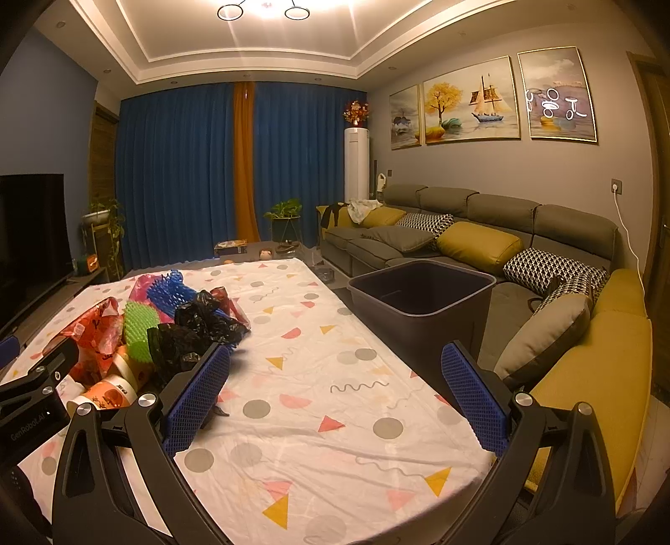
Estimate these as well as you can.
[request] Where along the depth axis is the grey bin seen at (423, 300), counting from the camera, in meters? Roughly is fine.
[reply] Maybe 0.58 meters.
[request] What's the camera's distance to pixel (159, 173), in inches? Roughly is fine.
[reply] 101 inches.
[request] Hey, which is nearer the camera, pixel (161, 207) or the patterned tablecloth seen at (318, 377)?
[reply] The patterned tablecloth seen at (318, 377) is closer to the camera.
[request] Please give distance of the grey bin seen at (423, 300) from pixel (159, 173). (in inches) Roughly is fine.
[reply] Roughly 134 inches.
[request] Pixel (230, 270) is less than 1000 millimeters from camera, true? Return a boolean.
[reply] true
